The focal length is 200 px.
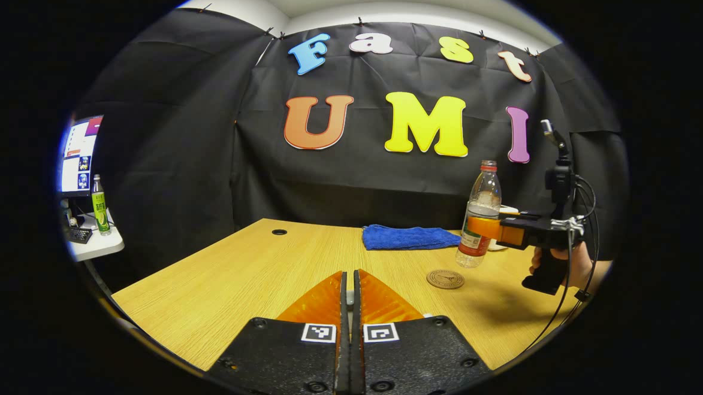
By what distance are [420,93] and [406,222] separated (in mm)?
621

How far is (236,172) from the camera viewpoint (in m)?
0.746

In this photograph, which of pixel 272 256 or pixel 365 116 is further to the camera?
pixel 365 116

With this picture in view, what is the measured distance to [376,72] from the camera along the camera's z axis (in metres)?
0.690

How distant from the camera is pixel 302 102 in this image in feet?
2.471

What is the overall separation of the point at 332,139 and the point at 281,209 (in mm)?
400

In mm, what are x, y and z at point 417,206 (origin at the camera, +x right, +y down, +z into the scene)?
(251, 41, 691)

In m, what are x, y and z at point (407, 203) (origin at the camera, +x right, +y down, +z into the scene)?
(0.213, 0.028, 0.694)

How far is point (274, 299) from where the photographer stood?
0.258 meters

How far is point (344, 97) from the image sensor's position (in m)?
0.735

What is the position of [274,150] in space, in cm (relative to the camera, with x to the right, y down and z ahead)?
(-33.1, -22.8, 74.7)

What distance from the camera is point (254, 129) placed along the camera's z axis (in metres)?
0.742

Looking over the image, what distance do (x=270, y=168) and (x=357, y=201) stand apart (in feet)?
1.328

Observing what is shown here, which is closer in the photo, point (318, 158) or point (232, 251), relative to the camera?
point (232, 251)

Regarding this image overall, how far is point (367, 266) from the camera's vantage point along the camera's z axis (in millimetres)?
424

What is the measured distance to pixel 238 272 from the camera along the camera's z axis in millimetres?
313

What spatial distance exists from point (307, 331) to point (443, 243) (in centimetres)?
58.1

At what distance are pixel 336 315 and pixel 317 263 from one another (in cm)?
35.4

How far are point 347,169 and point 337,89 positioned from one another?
443 millimetres

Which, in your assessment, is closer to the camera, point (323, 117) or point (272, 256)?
point (272, 256)

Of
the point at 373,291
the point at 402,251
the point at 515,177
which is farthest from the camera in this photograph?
the point at 515,177

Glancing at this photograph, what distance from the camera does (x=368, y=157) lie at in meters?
0.708

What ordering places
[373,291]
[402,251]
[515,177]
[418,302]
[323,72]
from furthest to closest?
[323,72] > [515,177] > [402,251] > [418,302] > [373,291]
